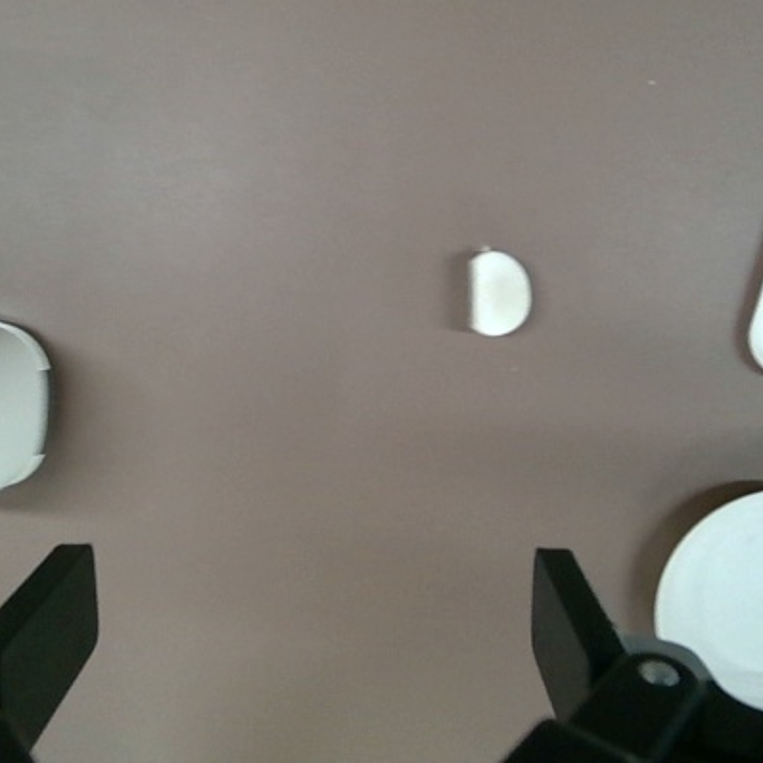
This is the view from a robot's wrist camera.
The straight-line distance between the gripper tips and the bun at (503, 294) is 16.5 in.
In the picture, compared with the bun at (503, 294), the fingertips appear lower.
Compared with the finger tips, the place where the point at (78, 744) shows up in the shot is lower.
